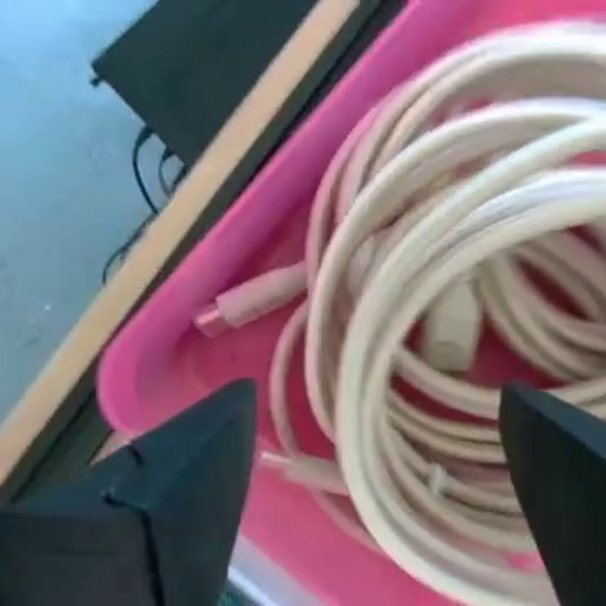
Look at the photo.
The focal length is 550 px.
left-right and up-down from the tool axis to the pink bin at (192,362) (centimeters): left by 5.8 / down by 2.9
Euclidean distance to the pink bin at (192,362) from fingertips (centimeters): 10.3
